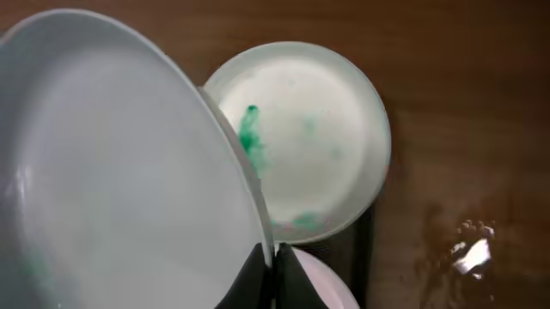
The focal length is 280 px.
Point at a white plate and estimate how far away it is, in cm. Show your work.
Location: (296, 98)
Endpoints: (269, 44), (352, 221)
Apparent size = √((352 − 269)² + (221 − 44)²) = 195 px
Physical size ≈ 17.8 cm
Distance = focal length × physical size / apparent size = 280 × 17.8 / 195 = 25.6 cm
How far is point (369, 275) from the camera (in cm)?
26.9
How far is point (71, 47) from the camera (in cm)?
12.1
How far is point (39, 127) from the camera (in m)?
0.145
